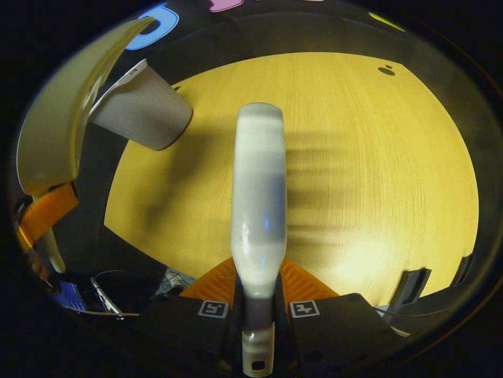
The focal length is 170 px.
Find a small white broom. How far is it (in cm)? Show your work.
Pixel: (258, 189)
Endpoints: (230, 240), (286, 240)
Apparent size = 286 - 230 = 56 px
Actual size ~ 3.4 cm
Distance = focal length * actual size / apparent size = 170 * 3.4 / 56 = 10.3 cm
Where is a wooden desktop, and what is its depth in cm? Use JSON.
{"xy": [362, 157], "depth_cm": 20.7}
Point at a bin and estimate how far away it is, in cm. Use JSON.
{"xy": [145, 113], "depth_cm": 25.9}
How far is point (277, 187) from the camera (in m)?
0.100
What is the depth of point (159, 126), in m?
0.310
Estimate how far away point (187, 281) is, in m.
1.200
